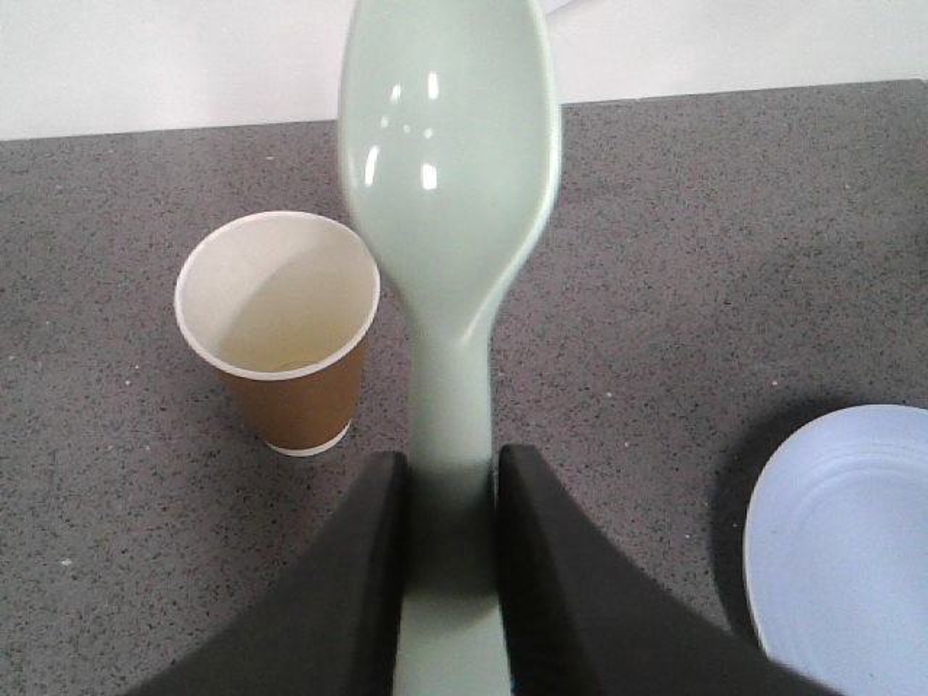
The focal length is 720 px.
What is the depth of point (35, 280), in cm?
44.8
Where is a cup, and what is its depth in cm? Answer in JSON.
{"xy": [282, 334], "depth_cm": 39.6}
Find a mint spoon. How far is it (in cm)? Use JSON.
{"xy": [448, 174], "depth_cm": 11.8}
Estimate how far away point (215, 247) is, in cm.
32.7
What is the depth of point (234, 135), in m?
0.529
